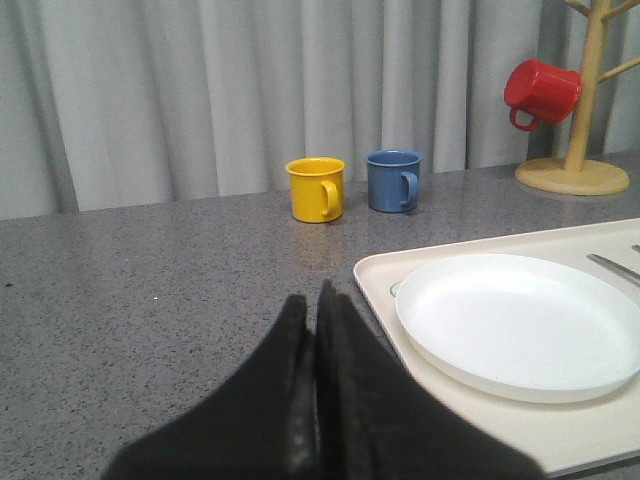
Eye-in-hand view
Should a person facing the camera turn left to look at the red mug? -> yes
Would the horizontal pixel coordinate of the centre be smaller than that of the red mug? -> yes
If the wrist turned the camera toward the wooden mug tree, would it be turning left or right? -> right
